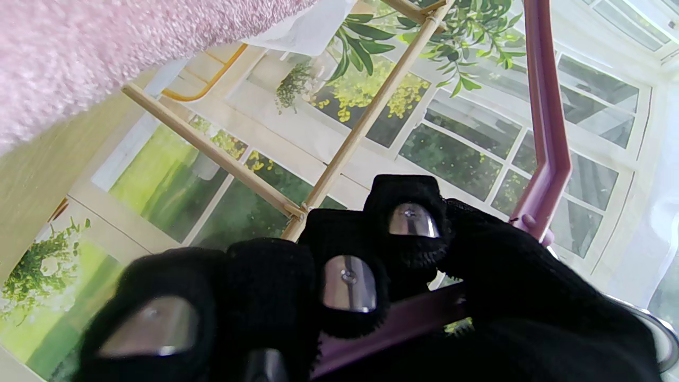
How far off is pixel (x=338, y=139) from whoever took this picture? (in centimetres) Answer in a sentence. The camera is 54.9 cm from pixel (x=338, y=139).
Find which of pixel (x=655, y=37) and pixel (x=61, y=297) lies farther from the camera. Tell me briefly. Farther: pixel (x=655, y=37)
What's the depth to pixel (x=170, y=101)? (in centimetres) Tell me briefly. Somewhere near 55.9 cm.
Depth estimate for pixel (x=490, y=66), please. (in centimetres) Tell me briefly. Estimated at 58.8 cm.
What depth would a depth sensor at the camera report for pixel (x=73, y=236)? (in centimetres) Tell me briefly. 50.8 cm or so.
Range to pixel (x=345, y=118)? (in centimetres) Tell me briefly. About 55.3 cm.
